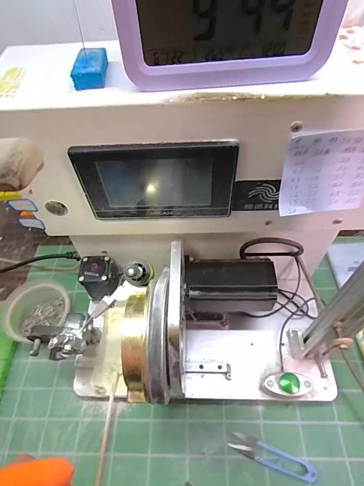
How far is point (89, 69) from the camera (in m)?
0.227
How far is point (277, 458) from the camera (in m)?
0.369
